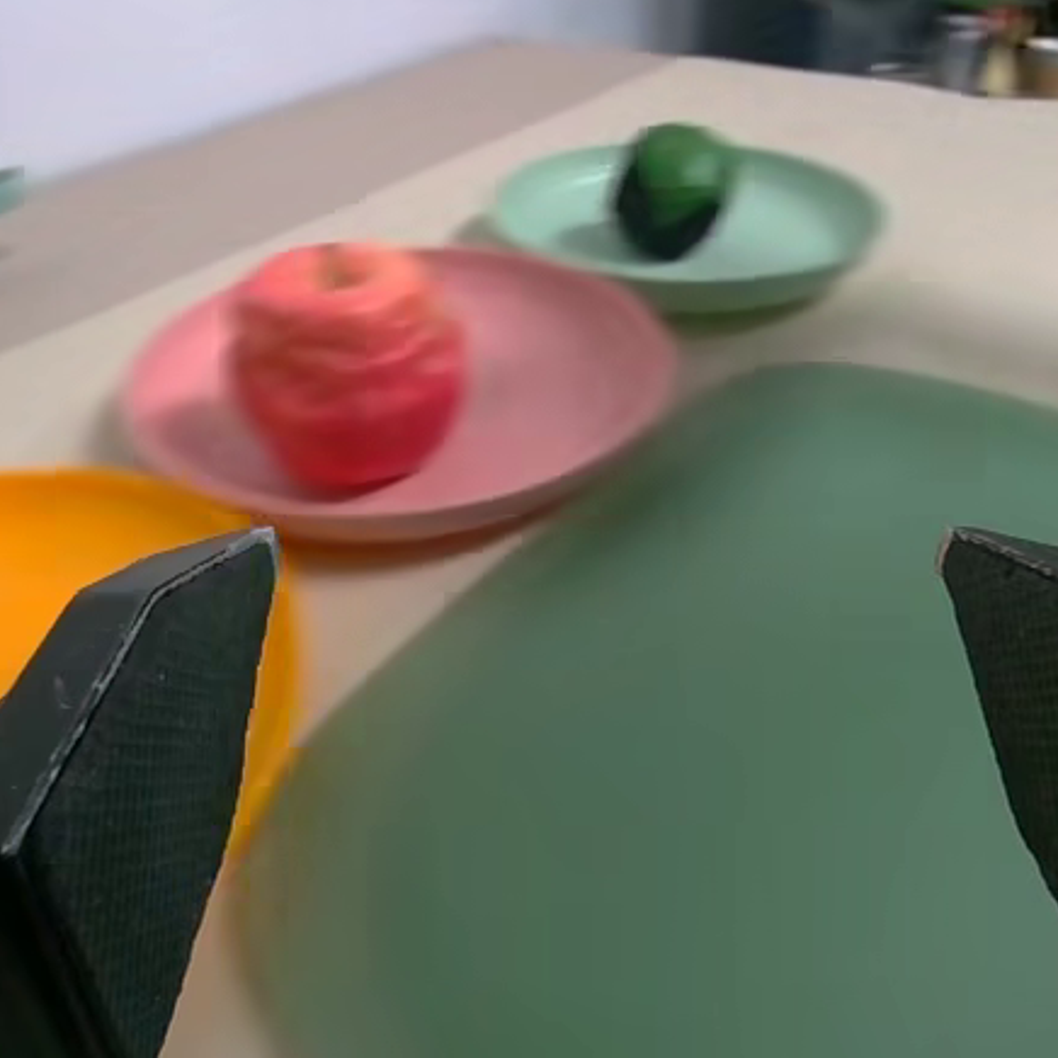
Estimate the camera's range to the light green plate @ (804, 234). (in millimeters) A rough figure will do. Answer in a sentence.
The distance between the camera and the light green plate @ (804, 234) comes out to 484 mm.
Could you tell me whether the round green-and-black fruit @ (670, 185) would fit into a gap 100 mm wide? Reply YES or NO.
YES
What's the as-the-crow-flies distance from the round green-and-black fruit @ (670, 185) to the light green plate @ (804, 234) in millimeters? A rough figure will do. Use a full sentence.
A straight line from the round green-and-black fruit @ (670, 185) to the light green plate @ (804, 234) would be 87 mm long.
